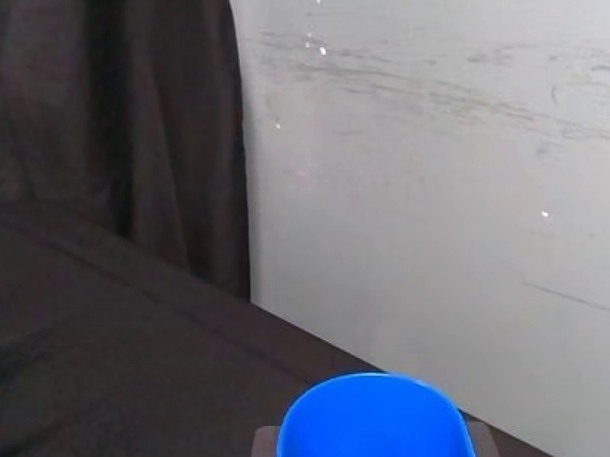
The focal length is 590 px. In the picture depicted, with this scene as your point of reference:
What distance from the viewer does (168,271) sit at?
1.974 ft

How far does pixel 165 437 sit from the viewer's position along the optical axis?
39.0cm

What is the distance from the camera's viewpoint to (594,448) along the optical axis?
0.657 meters

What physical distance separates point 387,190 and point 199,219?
0.961 feet

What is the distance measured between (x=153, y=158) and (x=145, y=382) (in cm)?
46.5

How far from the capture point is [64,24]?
73.8 centimetres

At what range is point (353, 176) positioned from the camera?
788 mm

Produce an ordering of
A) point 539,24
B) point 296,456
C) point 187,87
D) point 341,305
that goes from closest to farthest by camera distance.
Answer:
point 296,456 → point 539,24 → point 187,87 → point 341,305

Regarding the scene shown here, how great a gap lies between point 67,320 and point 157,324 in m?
0.082

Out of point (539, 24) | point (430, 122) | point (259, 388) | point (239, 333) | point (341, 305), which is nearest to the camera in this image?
point (259, 388)

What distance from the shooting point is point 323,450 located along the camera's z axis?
182 mm

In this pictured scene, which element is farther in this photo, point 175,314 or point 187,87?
point 187,87

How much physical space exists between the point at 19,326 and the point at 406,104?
474 mm

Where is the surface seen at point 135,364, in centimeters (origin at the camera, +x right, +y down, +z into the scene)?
(-13.4, 10.9, 46.2)

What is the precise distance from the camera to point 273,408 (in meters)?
0.414

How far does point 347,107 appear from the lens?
2.493ft

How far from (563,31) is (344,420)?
50.9 cm

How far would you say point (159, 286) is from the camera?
1.891ft

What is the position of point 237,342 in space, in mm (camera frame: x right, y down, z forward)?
(-56, 96, 488)

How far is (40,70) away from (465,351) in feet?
2.109

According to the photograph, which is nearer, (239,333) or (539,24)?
(239,333)

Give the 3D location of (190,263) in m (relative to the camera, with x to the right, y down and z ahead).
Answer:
(-0.176, 0.056, 0.910)

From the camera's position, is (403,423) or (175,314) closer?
(403,423)
